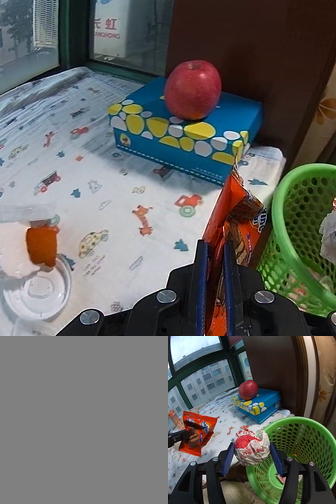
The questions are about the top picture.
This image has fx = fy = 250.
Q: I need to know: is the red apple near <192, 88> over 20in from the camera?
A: no
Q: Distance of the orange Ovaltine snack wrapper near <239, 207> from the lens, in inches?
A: 4.7in
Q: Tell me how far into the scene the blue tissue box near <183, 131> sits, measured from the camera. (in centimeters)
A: 34.5cm
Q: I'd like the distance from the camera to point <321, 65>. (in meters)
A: 0.325m
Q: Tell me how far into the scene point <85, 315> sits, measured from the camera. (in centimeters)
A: 6.9cm
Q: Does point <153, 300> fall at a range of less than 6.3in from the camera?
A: yes
